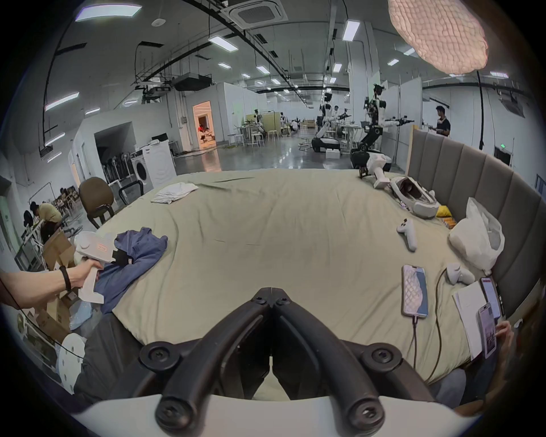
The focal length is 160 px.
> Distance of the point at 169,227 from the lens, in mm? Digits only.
573
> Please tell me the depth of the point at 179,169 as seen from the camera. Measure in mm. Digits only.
3980
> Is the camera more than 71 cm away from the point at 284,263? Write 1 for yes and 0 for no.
0
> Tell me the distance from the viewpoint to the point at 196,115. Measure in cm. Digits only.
604.0
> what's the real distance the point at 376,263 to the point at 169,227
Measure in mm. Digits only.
736
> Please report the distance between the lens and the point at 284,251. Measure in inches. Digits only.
17.2
